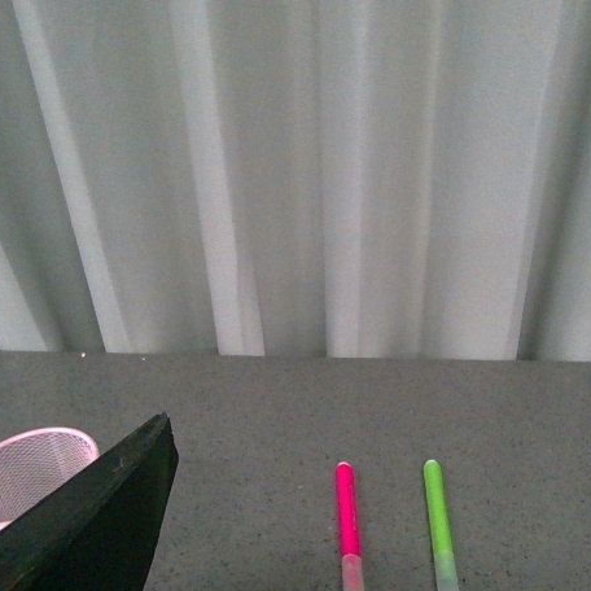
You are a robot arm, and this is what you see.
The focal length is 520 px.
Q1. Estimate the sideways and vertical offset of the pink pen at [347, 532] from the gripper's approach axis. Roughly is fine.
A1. 1 millimeter right and 288 millimeters down

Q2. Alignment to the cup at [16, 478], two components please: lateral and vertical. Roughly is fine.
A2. 238 millimeters left and 214 millimeters down

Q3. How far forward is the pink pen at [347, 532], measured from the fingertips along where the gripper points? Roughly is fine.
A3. 197 millimeters

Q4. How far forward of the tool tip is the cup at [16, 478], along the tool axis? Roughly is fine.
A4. 183 millimeters

